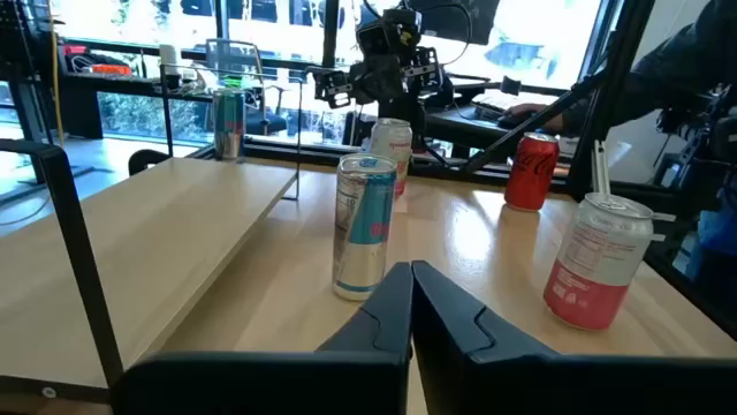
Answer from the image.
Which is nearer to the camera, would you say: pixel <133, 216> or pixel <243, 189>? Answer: Pixel <133, 216>
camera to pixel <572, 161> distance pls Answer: 0.731m
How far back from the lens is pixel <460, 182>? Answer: 0.735m
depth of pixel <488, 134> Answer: 0.936m
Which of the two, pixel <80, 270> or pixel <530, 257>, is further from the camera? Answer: Pixel <530, 257>
